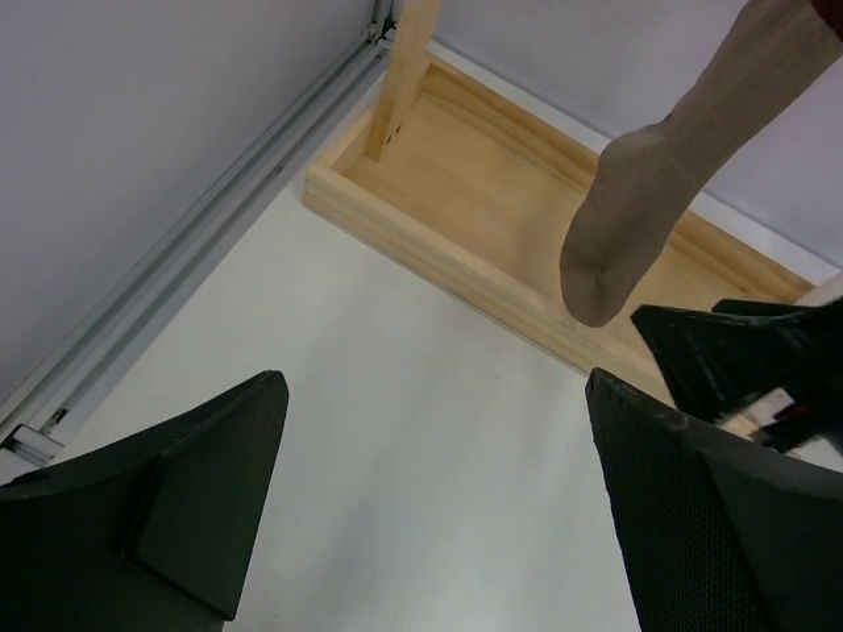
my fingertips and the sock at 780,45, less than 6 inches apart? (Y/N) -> N.
